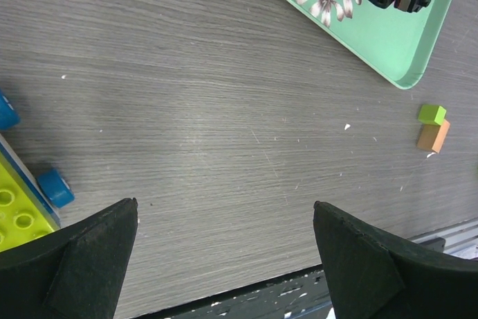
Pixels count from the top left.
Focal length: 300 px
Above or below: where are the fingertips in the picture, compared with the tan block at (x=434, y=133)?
below

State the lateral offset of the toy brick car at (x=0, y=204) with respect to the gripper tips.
left by 0.115 meters

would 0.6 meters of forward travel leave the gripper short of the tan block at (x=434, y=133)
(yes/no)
no

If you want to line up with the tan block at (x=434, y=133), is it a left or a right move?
right

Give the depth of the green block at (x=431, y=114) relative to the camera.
0.442 meters

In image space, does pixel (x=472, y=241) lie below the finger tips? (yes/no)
yes

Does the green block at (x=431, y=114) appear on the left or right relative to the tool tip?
right

